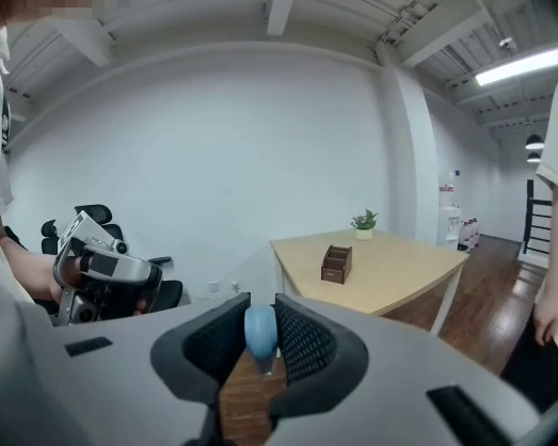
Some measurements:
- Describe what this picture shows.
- A wide-angle view from a gripper shows a room with wooden flooring, a light wood table holding a plant and a brown organizer, black chairs, and people partly visible at the edges.
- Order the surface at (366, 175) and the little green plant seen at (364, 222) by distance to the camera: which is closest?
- the little green plant seen at (364, 222)
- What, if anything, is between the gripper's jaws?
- There is a smooth, light blue object with a rounded top between the gripper's black jaws.
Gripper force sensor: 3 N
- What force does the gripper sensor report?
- 3 N
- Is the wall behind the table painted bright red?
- No, the wall behind the table is white.
